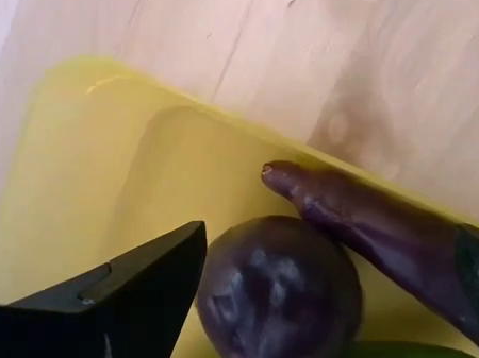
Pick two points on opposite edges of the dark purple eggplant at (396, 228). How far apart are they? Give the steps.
Real span ≈ 2.6 cm
Endpoints: (371, 264), (413, 206)
Span in pixels = sqrt((413 - 371)^2 + (264 - 206)^2) = 72 px
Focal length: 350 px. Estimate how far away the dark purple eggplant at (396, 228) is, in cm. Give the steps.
Distance from the camera = focal length * real span / span in pixels = 350 * 2.6 / 72 = 12.6 cm
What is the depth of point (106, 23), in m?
0.153
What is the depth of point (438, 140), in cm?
16.3
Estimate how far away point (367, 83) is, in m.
0.158
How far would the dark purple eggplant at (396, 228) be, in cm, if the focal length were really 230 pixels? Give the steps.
Distance from the camera = focal length * real span / span in pixels = 230 * 2.6 / 72 = 8.3 cm
